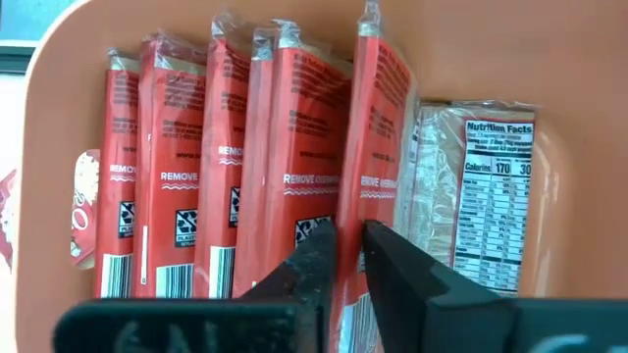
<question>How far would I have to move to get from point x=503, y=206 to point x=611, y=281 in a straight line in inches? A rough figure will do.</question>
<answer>It comes to 2 inches.</answer>
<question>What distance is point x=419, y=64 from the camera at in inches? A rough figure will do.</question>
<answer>Close to 6 inches.</answer>
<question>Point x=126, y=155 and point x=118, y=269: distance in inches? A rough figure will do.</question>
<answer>Around 2 inches.</answer>
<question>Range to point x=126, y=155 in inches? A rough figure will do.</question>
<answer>6 inches or so.</answer>
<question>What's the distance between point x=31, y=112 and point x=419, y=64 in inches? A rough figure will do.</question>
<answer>I'd say 7 inches.</answer>
